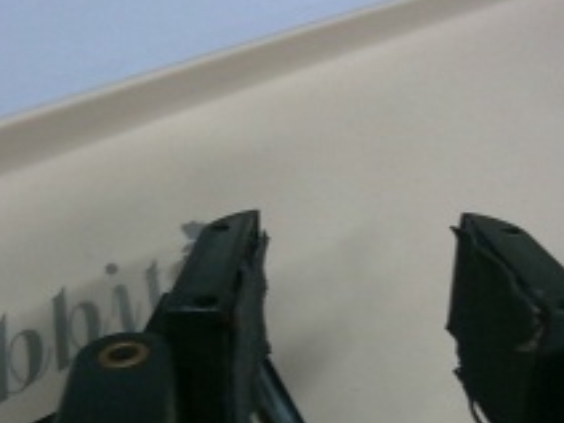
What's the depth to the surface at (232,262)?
9.0 centimeters.
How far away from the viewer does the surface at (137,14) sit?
18.7 centimeters.
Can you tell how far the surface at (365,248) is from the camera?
16.3 centimeters.
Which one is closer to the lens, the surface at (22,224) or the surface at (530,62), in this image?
The surface at (22,224).
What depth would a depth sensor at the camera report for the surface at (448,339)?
15.6 centimeters.
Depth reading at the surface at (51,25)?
17.5 centimeters.
